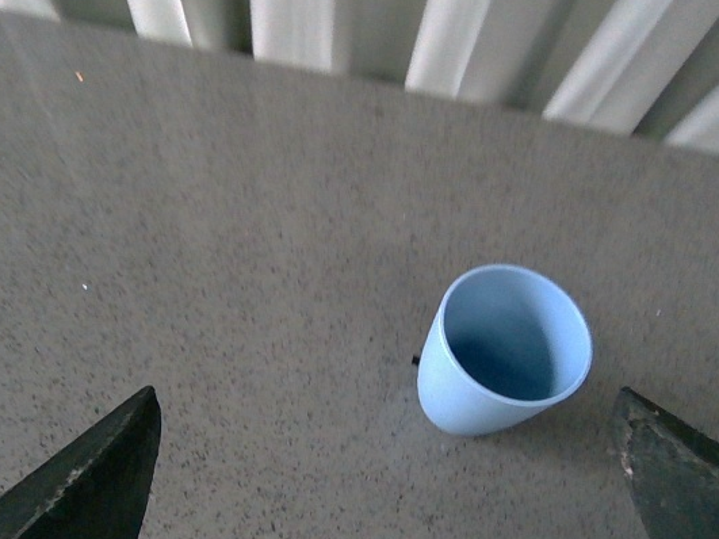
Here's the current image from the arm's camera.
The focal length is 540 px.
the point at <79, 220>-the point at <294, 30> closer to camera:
the point at <79, 220>
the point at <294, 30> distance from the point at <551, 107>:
0.257 m
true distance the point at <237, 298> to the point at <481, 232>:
0.204 m
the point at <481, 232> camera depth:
0.450 m
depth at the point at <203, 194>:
0.437 m
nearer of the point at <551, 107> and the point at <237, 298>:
the point at <237, 298>
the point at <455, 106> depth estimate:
0.535 m
